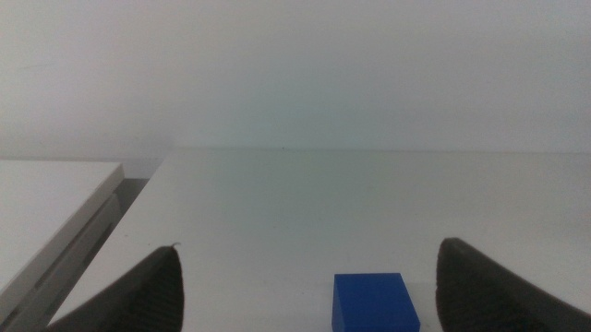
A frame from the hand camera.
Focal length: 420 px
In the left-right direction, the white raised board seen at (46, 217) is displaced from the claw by 28.0 centimeters left.
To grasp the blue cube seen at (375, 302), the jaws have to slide right.
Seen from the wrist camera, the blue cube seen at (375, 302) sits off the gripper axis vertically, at 12.1 centimeters down.
